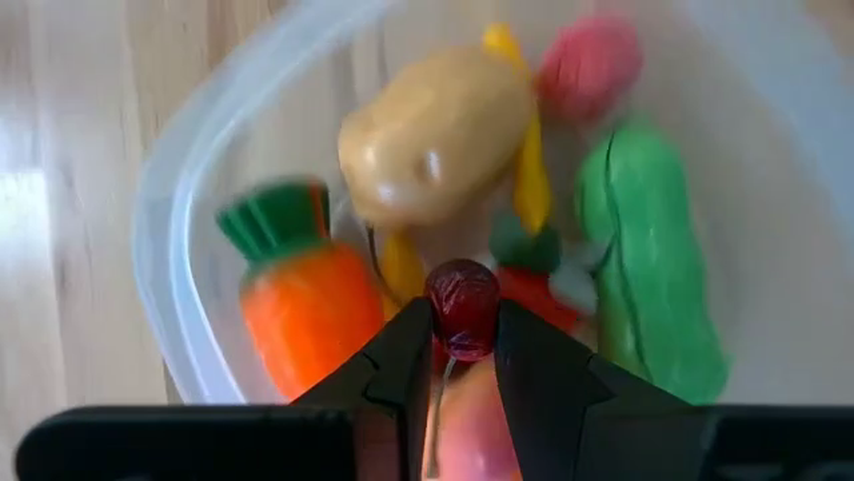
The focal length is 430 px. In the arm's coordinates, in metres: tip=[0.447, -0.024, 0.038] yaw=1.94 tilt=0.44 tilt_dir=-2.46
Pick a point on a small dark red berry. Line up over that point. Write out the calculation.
Small dark red berry: pixel (462, 302)
Going straight down, the gripper lands at: (470, 319)
Offset right in the image: about -0.001 m
Offset up in the image: about 0.005 m
Image right, in the arm's axes = (cos(yaw), sin(yaw)) = (cos(1.94), sin(1.94)) = (-0.361, 0.933)
Image up, in the arm's axes = (-sin(yaw), cos(yaw)) = (-0.933, -0.361)
Move = offset right * image right + offset up * image up = -0.001 * (-0.361, 0.933) + 0.005 * (-0.933, -0.361) = (-0.004, -0.003) m
Goal = tip + move = (0.447, -0.024) + (-0.004, -0.003) = (0.443, -0.027) m
Length of the move = sqrt((-0.004)^2 + (-0.003)^2) = 0.005 m
Lined up before the move (within 0.02 m)? 0.005 < 0.02, so yes
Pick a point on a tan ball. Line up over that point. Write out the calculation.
Tan ball: pixel (434, 140)
Going straight down, the gripper lands at: (470, 319)
Offset right in the image: about -0.010 m
Offset up in the image: about 0.047 m
Image right, in the arm's axes = (cos(yaw), sin(yaw)) = (cos(1.94), sin(1.94)) = (-0.361, 0.933)
Image up, in the arm's axes = (-sin(yaw), cos(yaw)) = (-0.933, -0.361)
Move = offset right * image right + offset up * image up = -0.010 * (-0.361, 0.933) + 0.047 * (-0.933, -0.361) = (-0.040, -0.026) m
Goal = tip + move = (0.447, -0.024) + (-0.040, -0.026) = (0.407, -0.050) m
Length of the move = sqrt((-0.040)^2 + (-0.026)^2) = 0.048 m
Lined up before the move (within 0.02 m)? 0.048 >= 0.02, so no
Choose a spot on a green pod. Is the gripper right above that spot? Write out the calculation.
Green pod: pixel (647, 267)
Going straight down, the gripper lands at: (470, 319)
Offset right in the image: about 0.048 m
Offset up in the image: about 0.013 m
Image right, in the arm's axes = (cos(yaw), sin(yaw)) = (cos(1.94), sin(1.94)) = (-0.361, 0.933)
Image up, in the arm's axes = (-sin(yaw), cos(yaw)) = (-0.933, -0.361)
Move = offset right * image right + offset up * image up = 0.048 * (-0.361, 0.933) + 0.013 * (-0.933, -0.361) = (-0.029, 0.040) m
Goal = tip + move = (0.447, -0.024) + (-0.029, 0.040) = (0.418, 0.016) m
Length of the move = sqrt((-0.029)^2 + 0.040^2) = 0.049 m
Lined up (within 0.02 m)? 0.049 >= 0.02, so no
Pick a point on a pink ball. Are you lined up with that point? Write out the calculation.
Pink ball: pixel (587, 60)
Going straight down, the gripper lands at: (470, 319)
Offset right in the image: about 0.034 m
Offset up in the image: about 0.074 m
Image right, in the arm's axes = (cos(yaw), sin(yaw)) = (cos(1.94), sin(1.94)) = (-0.361, 0.933)
Image up, in the arm's axes = (-sin(yaw), cos(yaw)) = (-0.933, -0.361)
Move = offset right * image right + offset up * image up = 0.034 * (-0.361, 0.933) + 0.074 * (-0.933, -0.361) = (-0.081, 0.005) m
Goal = tip + move = (0.447, -0.024) + (-0.081, 0.005) = (0.366, -0.019) m
Length of the move = sqrt((-0.081)^2 + 0.005^2) = 0.081 m
Lined up (within 0.02 m)? 0.081 >= 0.02, so no
